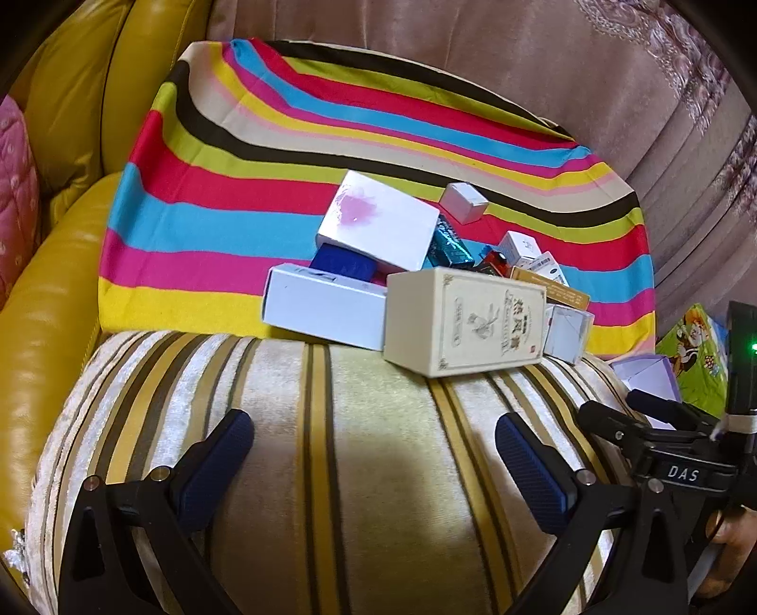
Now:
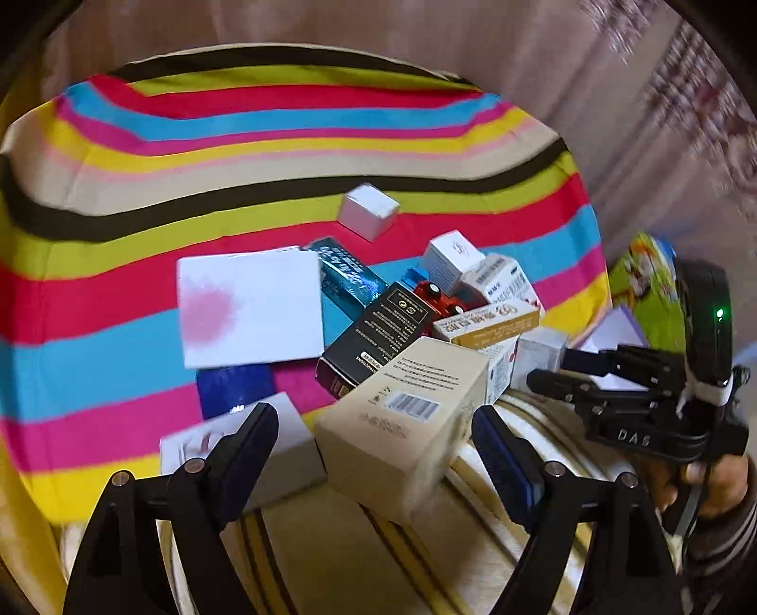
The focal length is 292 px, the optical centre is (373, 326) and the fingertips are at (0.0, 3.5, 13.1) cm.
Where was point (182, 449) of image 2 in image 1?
[296, 273]
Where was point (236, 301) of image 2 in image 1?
[376, 210]
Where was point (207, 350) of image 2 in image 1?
[340, 232]
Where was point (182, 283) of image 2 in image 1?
[345, 183]
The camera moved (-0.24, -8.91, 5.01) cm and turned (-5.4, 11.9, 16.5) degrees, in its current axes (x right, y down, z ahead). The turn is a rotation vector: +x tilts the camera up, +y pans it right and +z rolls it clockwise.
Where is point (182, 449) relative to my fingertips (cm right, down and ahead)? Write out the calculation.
In image 1: (296, 273)
Lens distortion: too large to triangulate
Estimated depth ~ 11.2 cm
Right of the camera ~ -9.4 cm
Down from the camera ~ 6.1 cm
Offset = (right, down, depth) - fingertips = (-9.4, 6.1, 11.2) - (0.0, 3.5, 13.1) = (-9.4, 2.6, -1.9) cm
Is that point where the fingertips would close? no
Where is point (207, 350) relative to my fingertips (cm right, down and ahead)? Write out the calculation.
In image 1: (340, 232)
Lens distortion: large, but it has little effect on this depth
Corrected for the turn = (340, 232) rotated by (5.4, -11.9, -16.5) degrees = (242, 218)
Shift in y = 218 - 350 = -132 px
Pixels from centre = 218 - 326 = -108 px
Depth = (focal length * move down - pixels from centre * move ahead) / shift = (292 * (-8.91) - (-108) * 5.01) / (-132) = (-2601.72 - (-541.08)) / (-132) = -2060.64 / (-132) = 15.6 cm
Right of the camera ~ -10.0 cm
Down from the camera ~ 1.5 cm
Offset = (right, down, depth) - fingertips = (-10.0, 1.5, 15.6) - (0.0, 3.5, 13.1) = (-10.0, -2.0, 2.5) cm
Is that point where the fingertips would close? no
